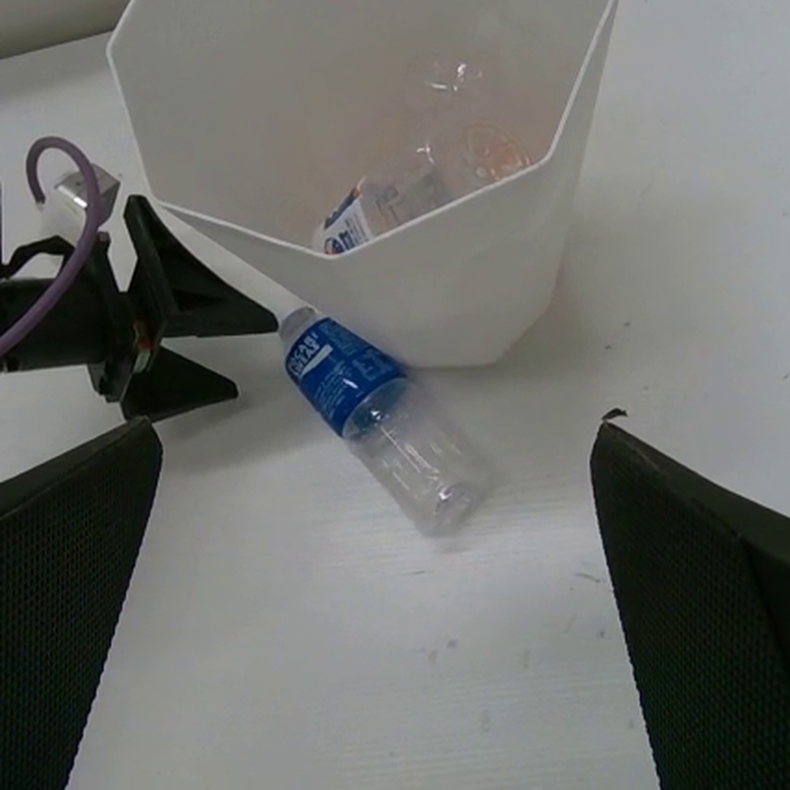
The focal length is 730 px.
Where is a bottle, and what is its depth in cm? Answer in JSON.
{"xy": [392, 427], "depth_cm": 54.6}
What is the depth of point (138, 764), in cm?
51.8
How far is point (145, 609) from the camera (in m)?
0.549
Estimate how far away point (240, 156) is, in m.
0.393
